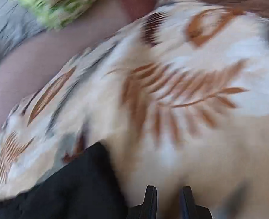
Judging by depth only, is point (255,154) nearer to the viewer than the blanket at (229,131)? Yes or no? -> Yes
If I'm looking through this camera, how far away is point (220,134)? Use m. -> Approx. 0.138 metres
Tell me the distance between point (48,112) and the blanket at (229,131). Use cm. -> Approx. 32.8 centimetres
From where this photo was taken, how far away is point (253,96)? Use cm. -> Approx. 14.6 centimetres
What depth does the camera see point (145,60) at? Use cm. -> Approx. 27.0 centimetres
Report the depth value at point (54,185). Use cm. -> Approx. 18.5 centimetres
